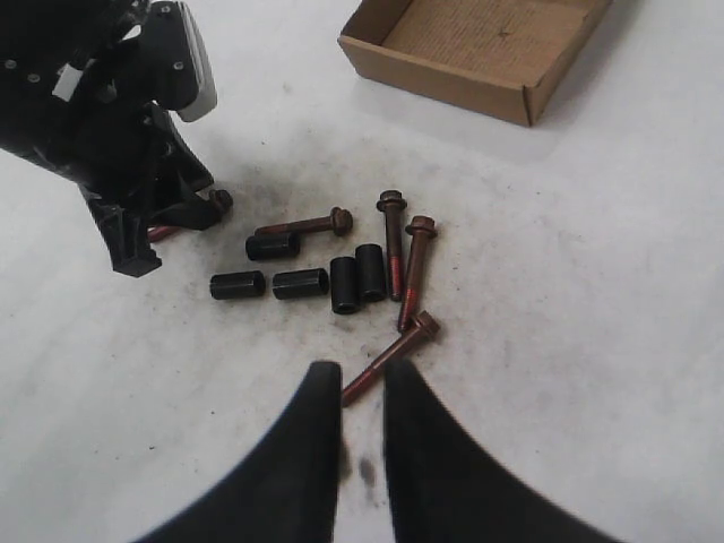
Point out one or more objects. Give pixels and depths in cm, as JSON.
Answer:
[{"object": "sleeves", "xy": [239, 286], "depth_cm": 37.0}, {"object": "sleeve", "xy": [273, 244], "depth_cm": 37.6}]

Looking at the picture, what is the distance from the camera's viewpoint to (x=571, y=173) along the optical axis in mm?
341

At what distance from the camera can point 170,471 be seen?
34.5 cm

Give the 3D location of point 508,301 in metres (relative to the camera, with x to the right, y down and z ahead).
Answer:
(0.084, 0.032, 0.320)

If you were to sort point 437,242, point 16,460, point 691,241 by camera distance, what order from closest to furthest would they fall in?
point 691,241
point 437,242
point 16,460

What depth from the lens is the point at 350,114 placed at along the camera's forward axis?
423mm

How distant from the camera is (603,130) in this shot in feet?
1.138

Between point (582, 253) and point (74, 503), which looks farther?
point (74, 503)

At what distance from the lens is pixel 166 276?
41.5 cm

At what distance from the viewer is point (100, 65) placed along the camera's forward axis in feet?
0.948

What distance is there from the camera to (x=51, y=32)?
0.834 ft

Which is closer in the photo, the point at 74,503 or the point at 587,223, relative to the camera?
the point at 587,223

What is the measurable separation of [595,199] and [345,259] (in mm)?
154

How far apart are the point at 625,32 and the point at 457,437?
372mm

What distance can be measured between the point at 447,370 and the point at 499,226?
9.4 centimetres

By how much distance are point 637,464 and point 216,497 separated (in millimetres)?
256

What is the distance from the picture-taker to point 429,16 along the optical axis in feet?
1.435

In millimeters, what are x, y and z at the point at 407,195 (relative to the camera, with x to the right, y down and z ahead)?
(31, -34, 374)
